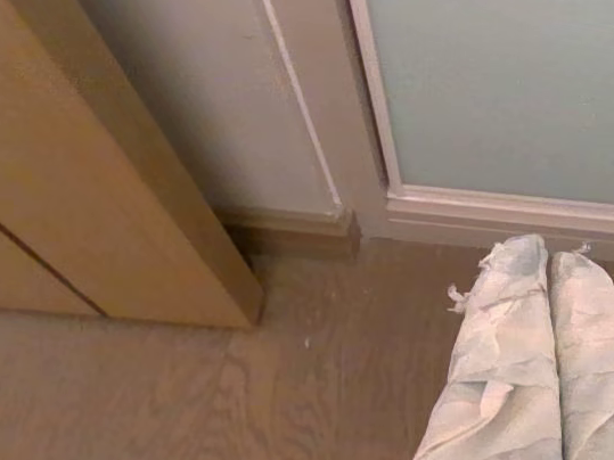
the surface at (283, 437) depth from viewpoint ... 29 inches
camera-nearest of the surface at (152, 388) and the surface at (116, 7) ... the surface at (116, 7)
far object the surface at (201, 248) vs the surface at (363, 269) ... the surface at (363, 269)
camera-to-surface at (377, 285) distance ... 32 inches
